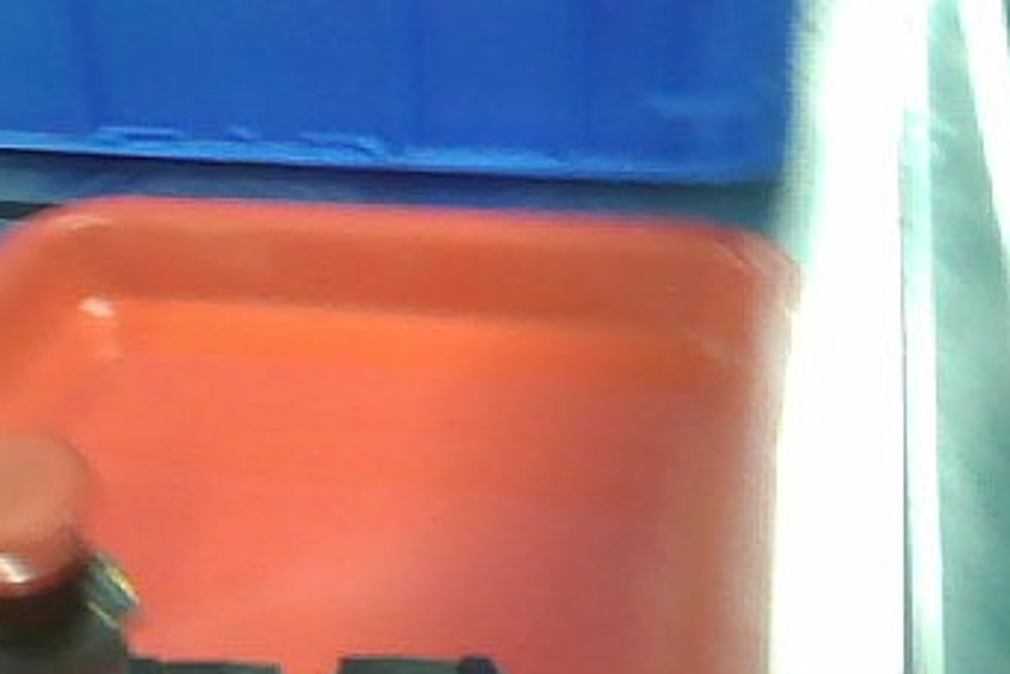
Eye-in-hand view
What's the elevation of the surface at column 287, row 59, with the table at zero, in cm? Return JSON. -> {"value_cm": 4}
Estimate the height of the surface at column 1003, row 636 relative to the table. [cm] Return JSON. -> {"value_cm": 0}
